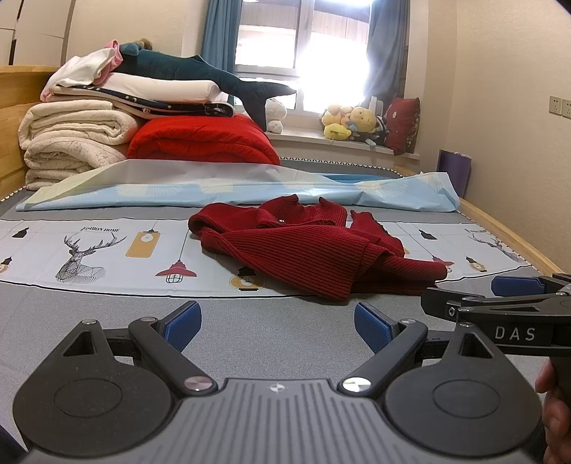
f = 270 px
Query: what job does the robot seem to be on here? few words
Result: probably folding clothes on a bed
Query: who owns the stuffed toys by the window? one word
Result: unknown
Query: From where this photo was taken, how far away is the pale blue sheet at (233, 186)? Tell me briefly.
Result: About 36.3 inches.
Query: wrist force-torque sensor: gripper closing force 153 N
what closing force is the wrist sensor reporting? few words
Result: 153 N
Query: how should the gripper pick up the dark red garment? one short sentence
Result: Pinch a loose edge and lift slowly so it doesn't bunch up.
